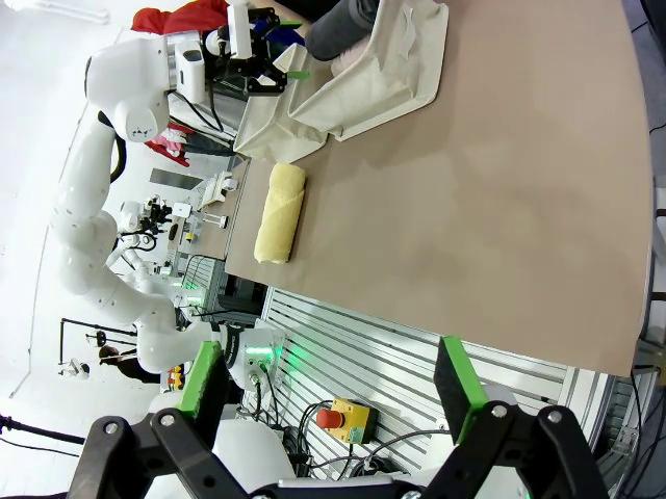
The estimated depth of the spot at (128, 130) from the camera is 47.2 cm.
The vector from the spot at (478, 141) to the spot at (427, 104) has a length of 13.0 cm.
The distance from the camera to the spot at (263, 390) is 102.9 cm.
